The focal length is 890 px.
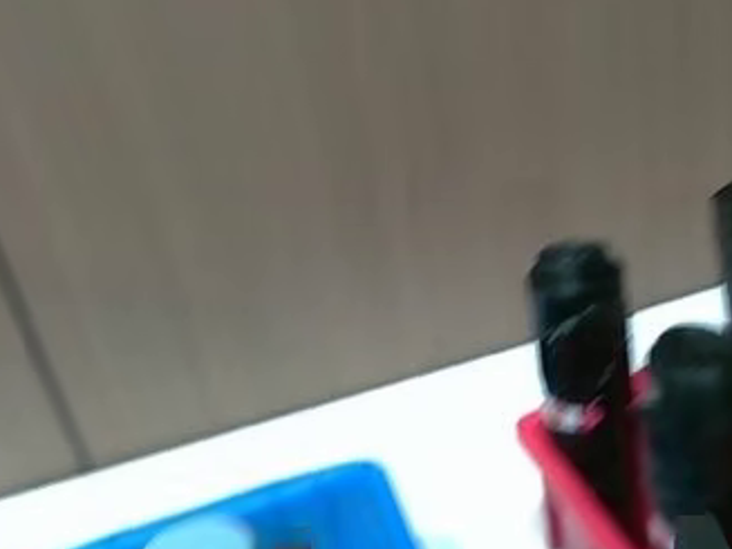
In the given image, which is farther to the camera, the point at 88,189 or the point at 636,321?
the point at 636,321

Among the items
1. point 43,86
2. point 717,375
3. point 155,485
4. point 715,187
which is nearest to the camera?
point 717,375

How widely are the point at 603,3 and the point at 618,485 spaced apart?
295 millimetres

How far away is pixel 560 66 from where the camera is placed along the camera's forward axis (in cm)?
53.4

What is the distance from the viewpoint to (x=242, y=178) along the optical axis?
0.516m

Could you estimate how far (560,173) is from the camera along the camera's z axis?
56.4 centimetres

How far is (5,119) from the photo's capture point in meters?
0.475

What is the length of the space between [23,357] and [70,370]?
2.7 cm

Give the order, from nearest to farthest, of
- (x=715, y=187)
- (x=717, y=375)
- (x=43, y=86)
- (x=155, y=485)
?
(x=717, y=375), (x=43, y=86), (x=155, y=485), (x=715, y=187)

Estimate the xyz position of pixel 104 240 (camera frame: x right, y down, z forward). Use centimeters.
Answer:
(-14.5, -1.9, 51.1)

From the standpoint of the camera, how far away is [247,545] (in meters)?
0.352

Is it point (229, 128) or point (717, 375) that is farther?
point (229, 128)

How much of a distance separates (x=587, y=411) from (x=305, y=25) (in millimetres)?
262

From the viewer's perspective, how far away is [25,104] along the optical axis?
0.474m

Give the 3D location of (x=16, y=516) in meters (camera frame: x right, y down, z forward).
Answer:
(-0.204, 0.142, 0.540)

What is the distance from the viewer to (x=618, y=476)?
38.5 cm

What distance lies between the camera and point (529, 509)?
46.0 centimetres

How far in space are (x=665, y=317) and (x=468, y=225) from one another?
16.8 centimetres

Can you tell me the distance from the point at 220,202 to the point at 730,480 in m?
0.333

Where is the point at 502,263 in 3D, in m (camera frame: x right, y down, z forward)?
(0.091, -0.007, 0.580)

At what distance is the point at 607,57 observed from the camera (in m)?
0.539

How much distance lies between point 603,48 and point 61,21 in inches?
12.18

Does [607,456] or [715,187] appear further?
[715,187]
